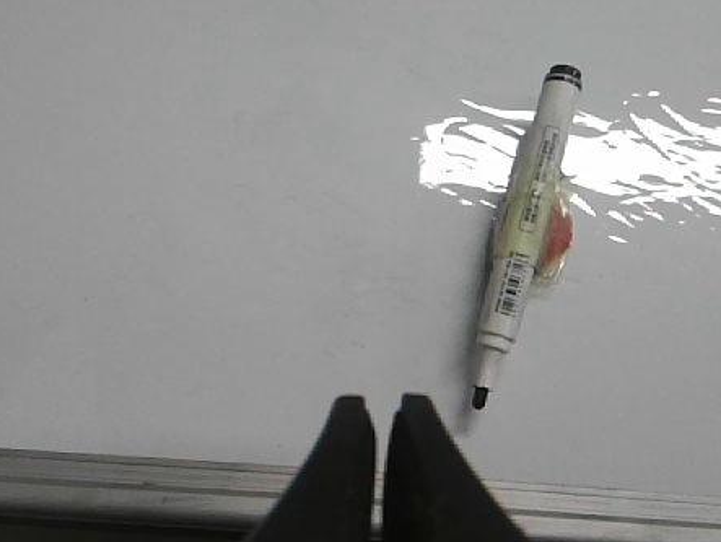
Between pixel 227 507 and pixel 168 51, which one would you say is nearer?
pixel 227 507

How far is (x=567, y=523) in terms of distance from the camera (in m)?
0.28

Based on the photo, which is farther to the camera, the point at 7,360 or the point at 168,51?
the point at 168,51

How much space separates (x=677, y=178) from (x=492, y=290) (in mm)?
102

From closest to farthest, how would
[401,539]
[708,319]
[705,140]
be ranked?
[401,539] → [708,319] → [705,140]

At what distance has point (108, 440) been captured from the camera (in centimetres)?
28.8

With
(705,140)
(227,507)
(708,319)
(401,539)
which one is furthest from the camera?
(705,140)

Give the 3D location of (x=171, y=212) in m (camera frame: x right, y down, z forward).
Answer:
(-0.074, -0.023, 0.316)

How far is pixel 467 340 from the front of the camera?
11.91 inches

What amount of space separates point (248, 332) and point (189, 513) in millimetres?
65

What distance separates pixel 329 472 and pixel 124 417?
0.22 meters

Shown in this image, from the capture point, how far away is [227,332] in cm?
30.1

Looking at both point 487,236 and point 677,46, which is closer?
point 487,236

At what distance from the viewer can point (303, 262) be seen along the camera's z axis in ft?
1.02

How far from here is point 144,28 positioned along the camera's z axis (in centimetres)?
34.1

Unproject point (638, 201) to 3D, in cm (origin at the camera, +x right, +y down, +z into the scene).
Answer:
(11.3, -2.9, 32.3)

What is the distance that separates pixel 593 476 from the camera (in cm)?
28.9

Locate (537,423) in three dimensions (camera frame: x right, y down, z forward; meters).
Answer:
(0.064, 0.055, 0.294)

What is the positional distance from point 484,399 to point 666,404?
0.07 meters

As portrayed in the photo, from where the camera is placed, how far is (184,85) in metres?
0.33

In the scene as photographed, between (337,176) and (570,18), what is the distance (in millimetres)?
130

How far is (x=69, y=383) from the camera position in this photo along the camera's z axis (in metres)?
0.29

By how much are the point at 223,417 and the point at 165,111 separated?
0.13 m
